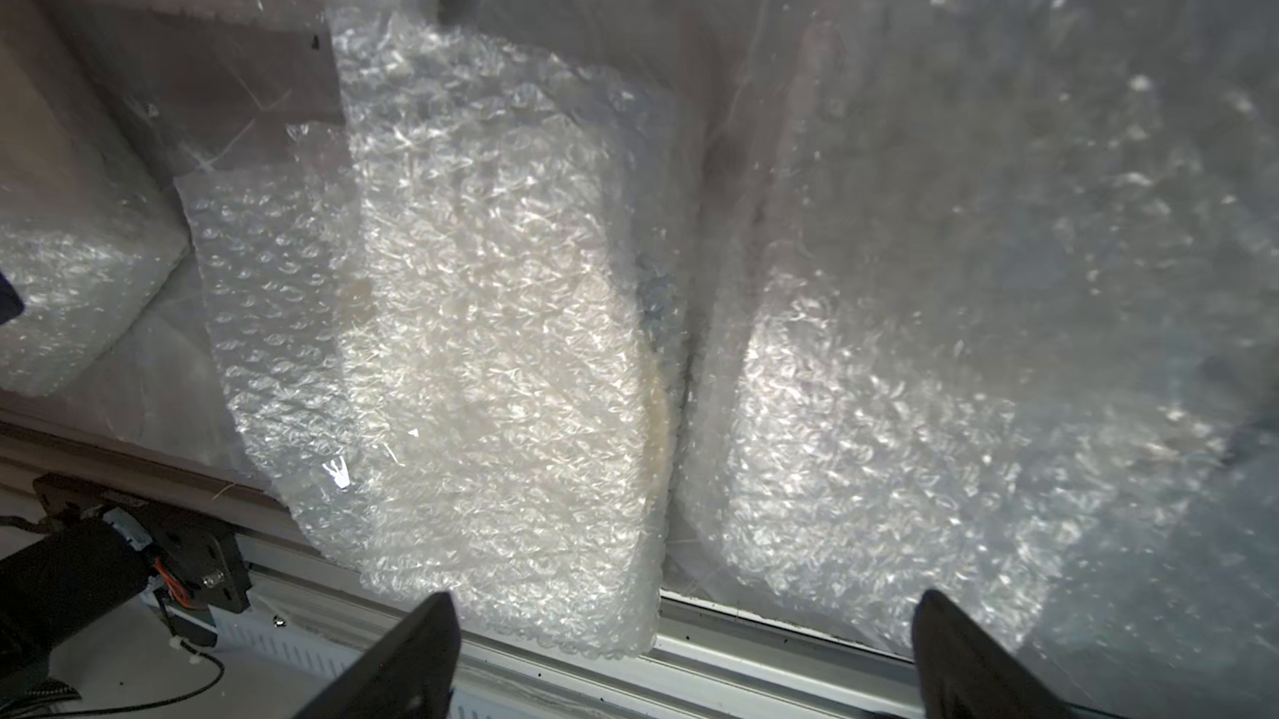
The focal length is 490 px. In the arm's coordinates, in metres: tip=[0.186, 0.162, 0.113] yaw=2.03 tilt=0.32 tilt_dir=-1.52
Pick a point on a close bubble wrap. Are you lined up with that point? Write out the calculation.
Close bubble wrap: at (1066, 197)
Going straight down, the gripper lands at: (754, 431)
Offset right in the image ≈ 0.069 m
Offset up in the image ≈ 0.072 m
Image right, in the arm's axes = (cos(yaw), sin(yaw)) = (cos(2.03), sin(2.03)) = (-0.443, 0.896)
Image up, in the arm's axes = (-sin(yaw), cos(yaw)) = (-0.896, -0.443)
Move = offset right × image right + offset up × image up = 0.069 × (-0.443, 0.896) + 0.072 × (-0.896, -0.443) = (-0.095, 0.030) m
New position = tip + move = (0.186, 0.162) + (-0.095, 0.030) = (0.091, 0.192) m
Distance to move = √((-0.095)² + 0.030²) = 0.100 m
Lined up (within 0.02 m)? 0.100 ≥ 0.02, so no
